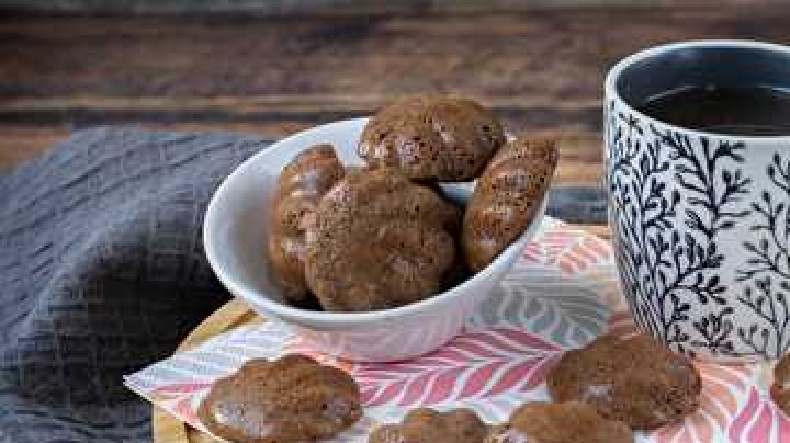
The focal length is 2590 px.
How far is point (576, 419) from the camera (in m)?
0.760
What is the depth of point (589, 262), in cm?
90.4
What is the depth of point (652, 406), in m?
0.793
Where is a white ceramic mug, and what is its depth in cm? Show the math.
Location: (734, 200)
Edges: (725, 358), (740, 42)
Span in the image = √((740 − 725)² + (358 − 42)²) = 316 px
Actual span ≈ 10.0 cm
Distance from the camera = focal length × actual span ÷ span in the image = 2590 × 10.0 ÷ 316 = 82.0 cm
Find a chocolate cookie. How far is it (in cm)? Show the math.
Location: (281, 402)
Edges: (198, 409), (358, 398)
Span in the image = √((358 − 198)² + (409 − 398)²) = 160 px
Actual span ≈ 4.9 cm
Distance from the camera = focal length × actual span ÷ span in the image = 2590 × 4.9 ÷ 160 = 79.3 cm
